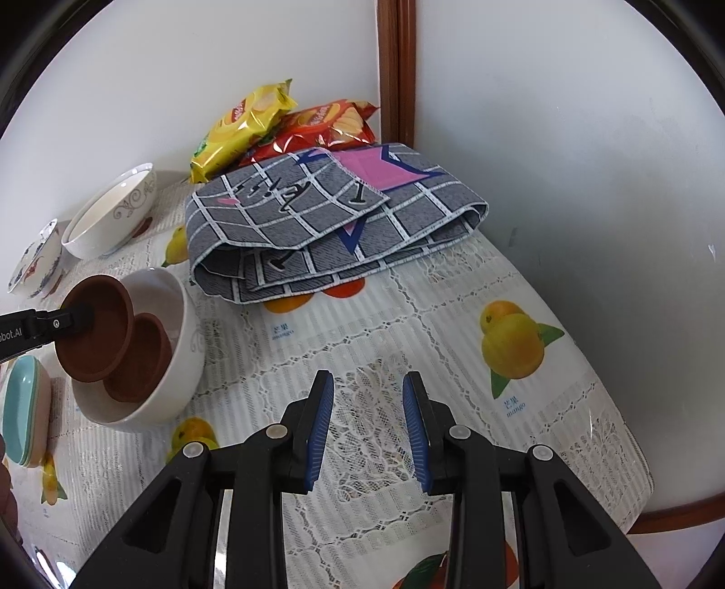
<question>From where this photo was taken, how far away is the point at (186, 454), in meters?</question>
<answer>0.059 m</answer>
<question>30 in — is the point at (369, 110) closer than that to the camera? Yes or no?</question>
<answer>Yes</answer>
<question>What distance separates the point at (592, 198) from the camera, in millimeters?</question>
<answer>212 mm</answer>
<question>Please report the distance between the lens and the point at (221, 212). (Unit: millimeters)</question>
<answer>208 mm</answer>
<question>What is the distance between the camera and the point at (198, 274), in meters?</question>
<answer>0.164 m</answer>
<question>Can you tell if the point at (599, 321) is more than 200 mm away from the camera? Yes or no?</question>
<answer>Yes</answer>
